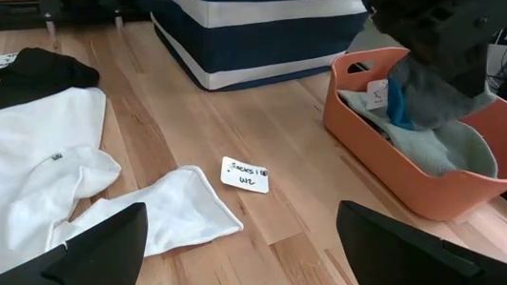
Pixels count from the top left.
Of the white cloth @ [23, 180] and the paper label, which is nearer to your fingertips?

the paper label

